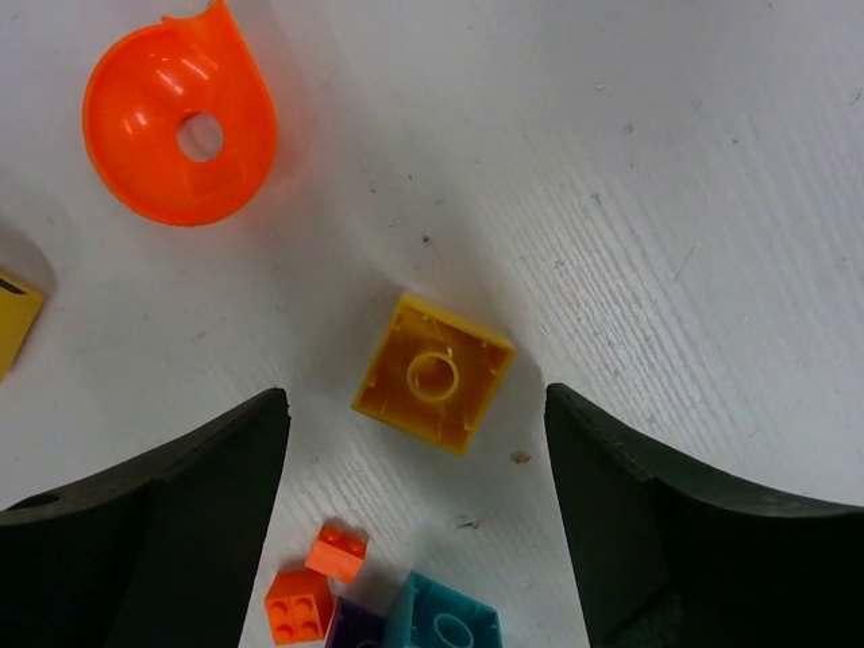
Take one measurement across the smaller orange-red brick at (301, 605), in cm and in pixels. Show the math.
True span ≈ 2.0 cm
Opposite edges: (267, 611), (332, 601)
Span in pixels = √((332 - 267)² + (611 - 601)²) = 66 px
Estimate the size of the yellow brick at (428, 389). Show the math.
True span ≈ 3.2 cm
Opposite edges: (409, 432), (461, 316)
Span in pixels = √((461 - 409)² + (432 - 316)²) = 127 px
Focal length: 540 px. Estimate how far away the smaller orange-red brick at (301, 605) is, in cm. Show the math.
Depth = focal length · true span / span in pixels = 540 · 2.0 / 66 = 16.4 cm
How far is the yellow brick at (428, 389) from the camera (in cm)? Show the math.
Depth = focal length · true span / span in pixels = 540 · 3.2 / 127 = 13.6 cm
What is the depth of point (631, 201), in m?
0.15
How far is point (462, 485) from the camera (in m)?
0.16
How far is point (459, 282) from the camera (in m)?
0.15
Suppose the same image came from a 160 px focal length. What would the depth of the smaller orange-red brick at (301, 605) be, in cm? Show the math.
Depth = focal length · true span / span in pixels = 160 · 2.0 / 66 = 4.8 cm
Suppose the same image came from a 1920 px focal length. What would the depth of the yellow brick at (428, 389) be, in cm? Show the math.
Depth = focal length · true span / span in pixels = 1920 · 3.2 / 127 = 48.4 cm
